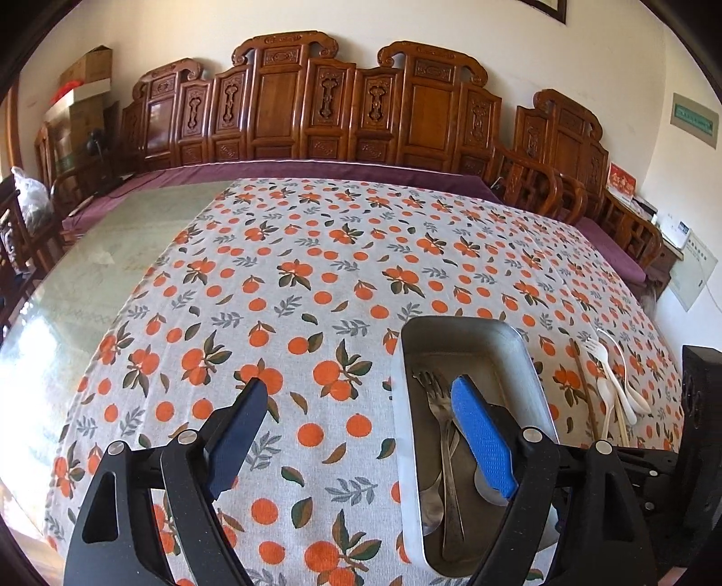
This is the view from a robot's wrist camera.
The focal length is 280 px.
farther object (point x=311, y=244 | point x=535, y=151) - Point x=535, y=151.
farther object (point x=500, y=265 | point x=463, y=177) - Point x=463, y=177.
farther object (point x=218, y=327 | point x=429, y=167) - Point x=429, y=167.
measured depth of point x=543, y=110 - 36.1 inches.
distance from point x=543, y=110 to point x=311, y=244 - 57.3 inches.
